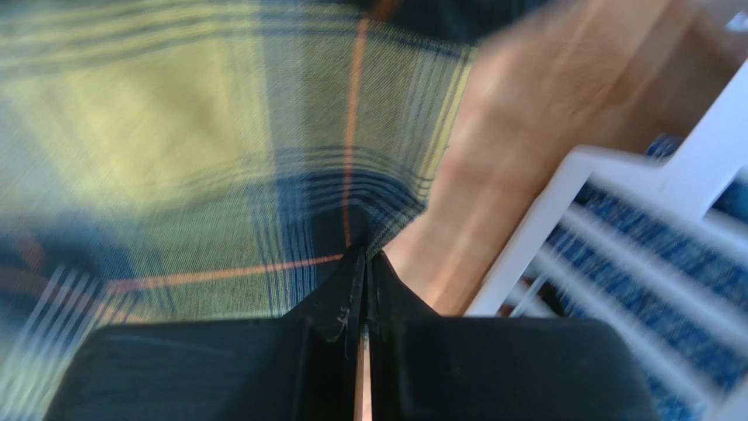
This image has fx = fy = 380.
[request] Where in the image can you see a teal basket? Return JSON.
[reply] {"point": null}
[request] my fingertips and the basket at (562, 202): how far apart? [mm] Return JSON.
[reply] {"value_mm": 84}
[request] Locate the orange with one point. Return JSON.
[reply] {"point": null}
